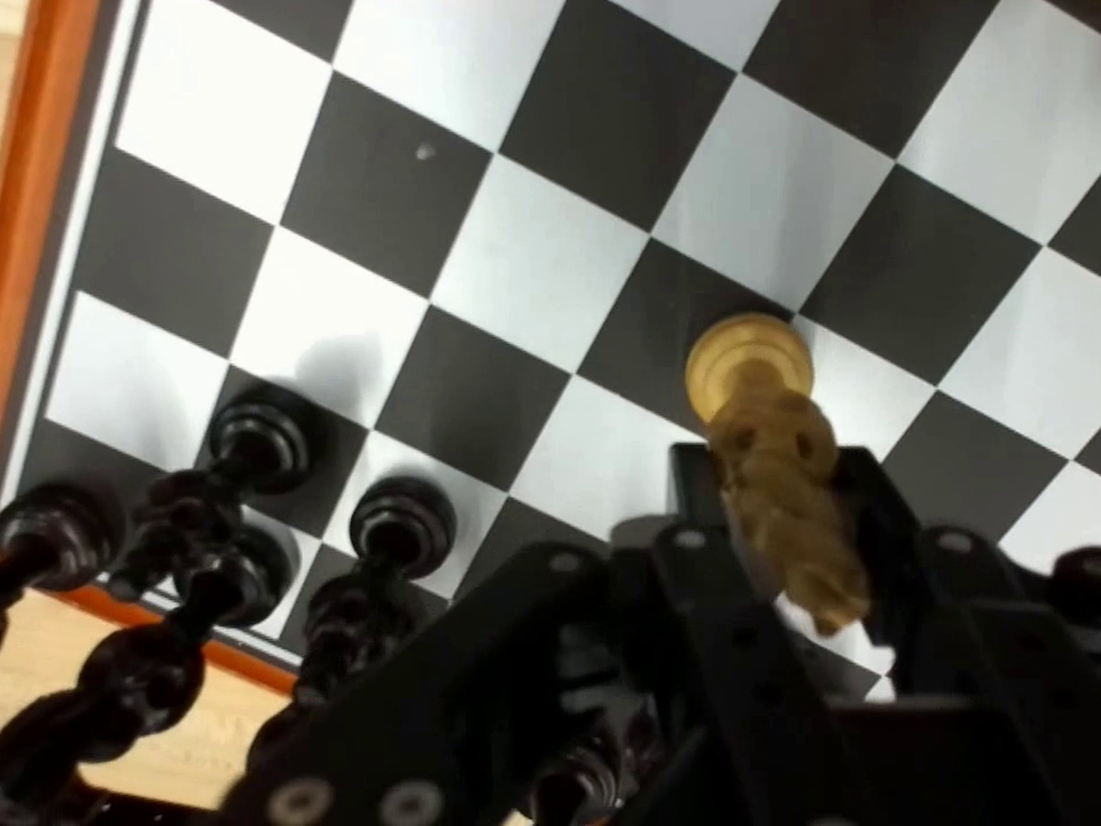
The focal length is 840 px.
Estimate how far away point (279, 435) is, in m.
0.211
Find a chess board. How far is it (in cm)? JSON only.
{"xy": [424, 210], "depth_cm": 19.5}
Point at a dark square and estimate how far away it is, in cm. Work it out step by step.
Location: (624, 93)
Edge pixels: (537, 67), (693, 151)
Size in pixels = sqrt((693 - 537)^2 + (151 - 67)^2) = 177 px
True size: about 3.8 cm
Distance = focal length * true size / size in pixels = 840 * 3.8 / 177 = 18.0 cm
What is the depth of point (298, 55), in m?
0.185
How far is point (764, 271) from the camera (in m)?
0.193
